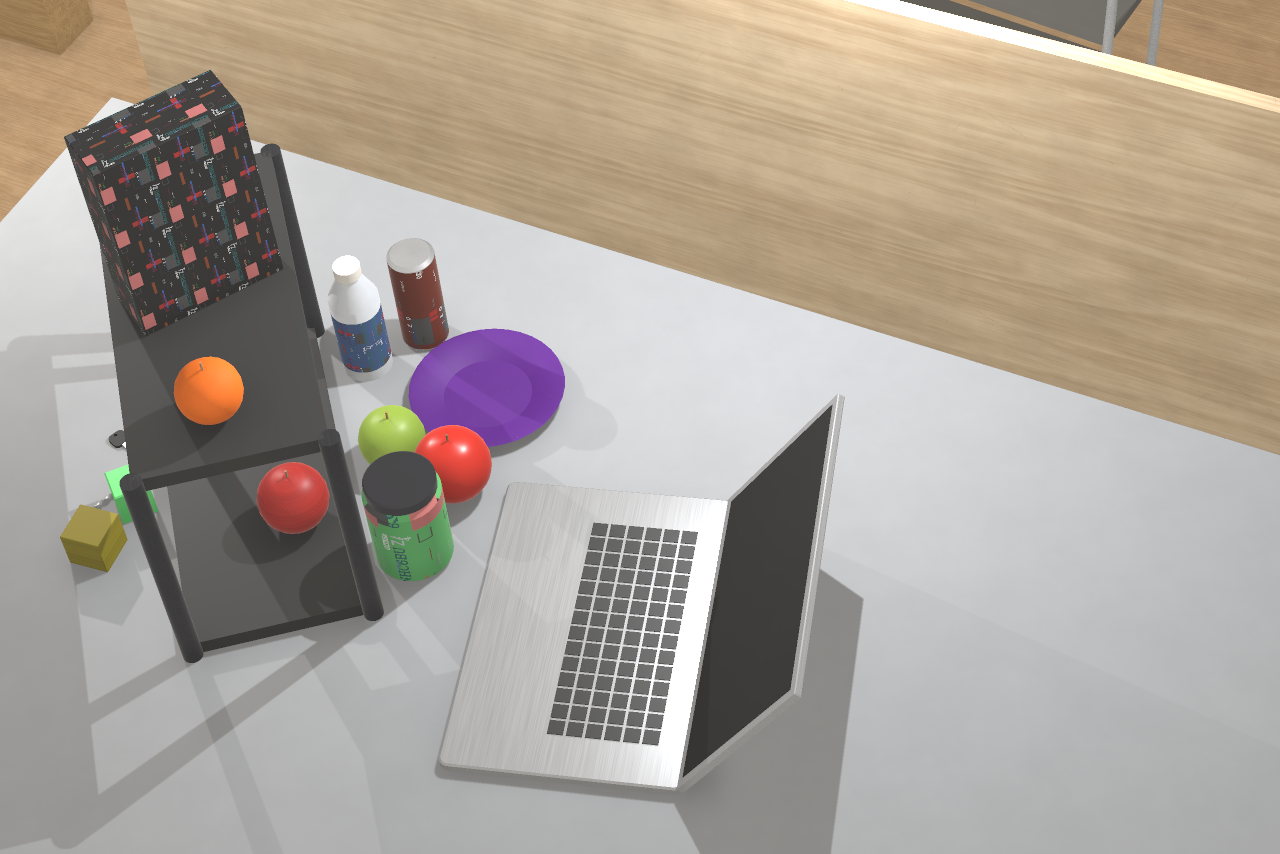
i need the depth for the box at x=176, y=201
2.28 meters
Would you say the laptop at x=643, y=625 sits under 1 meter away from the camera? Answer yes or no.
no
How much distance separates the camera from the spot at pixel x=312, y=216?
2.87 meters
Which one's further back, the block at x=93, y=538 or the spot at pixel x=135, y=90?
the spot at pixel x=135, y=90
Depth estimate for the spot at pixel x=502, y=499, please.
2.57 meters
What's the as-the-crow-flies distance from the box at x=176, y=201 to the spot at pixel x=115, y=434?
0.47 meters
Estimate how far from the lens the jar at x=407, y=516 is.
2.42 meters
